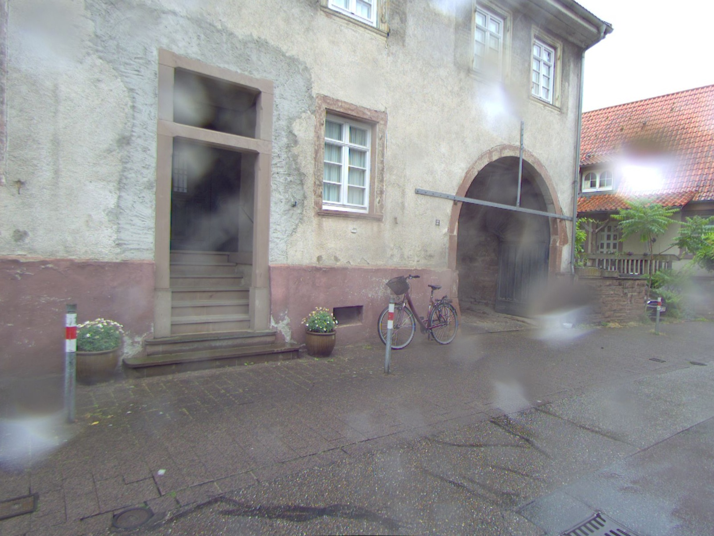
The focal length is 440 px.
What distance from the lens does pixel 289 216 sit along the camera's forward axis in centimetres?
642

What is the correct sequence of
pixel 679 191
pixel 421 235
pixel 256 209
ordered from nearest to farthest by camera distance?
pixel 256 209
pixel 421 235
pixel 679 191

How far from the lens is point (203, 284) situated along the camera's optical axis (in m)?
6.54

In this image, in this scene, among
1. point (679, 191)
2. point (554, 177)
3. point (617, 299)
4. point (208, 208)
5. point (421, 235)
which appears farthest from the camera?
point (679, 191)

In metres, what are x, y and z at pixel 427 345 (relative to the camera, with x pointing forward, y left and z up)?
(7.53, -1.21, -1.29)

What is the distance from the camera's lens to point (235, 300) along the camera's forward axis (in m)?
6.43

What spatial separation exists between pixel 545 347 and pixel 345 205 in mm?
4237

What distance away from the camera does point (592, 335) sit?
9.36 m

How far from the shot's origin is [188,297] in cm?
632

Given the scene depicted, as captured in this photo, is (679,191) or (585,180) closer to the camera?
(679,191)

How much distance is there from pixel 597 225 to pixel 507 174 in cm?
909

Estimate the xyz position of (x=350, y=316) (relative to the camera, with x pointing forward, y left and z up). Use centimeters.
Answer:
(718, 10, -76)

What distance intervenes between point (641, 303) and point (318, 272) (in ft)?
35.4

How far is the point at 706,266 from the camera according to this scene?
16817 millimetres

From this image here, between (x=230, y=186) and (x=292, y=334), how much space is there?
294 cm

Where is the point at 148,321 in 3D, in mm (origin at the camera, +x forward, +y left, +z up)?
(5327, 2497, -620)

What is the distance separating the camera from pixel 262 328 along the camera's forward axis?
6238 mm

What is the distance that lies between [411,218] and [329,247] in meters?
1.82

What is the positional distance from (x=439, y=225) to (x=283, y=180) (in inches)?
129

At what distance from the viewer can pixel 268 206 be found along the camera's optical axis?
6.23m

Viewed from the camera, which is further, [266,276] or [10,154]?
[266,276]

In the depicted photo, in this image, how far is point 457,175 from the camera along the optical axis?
848 centimetres

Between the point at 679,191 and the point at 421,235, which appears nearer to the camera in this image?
the point at 421,235
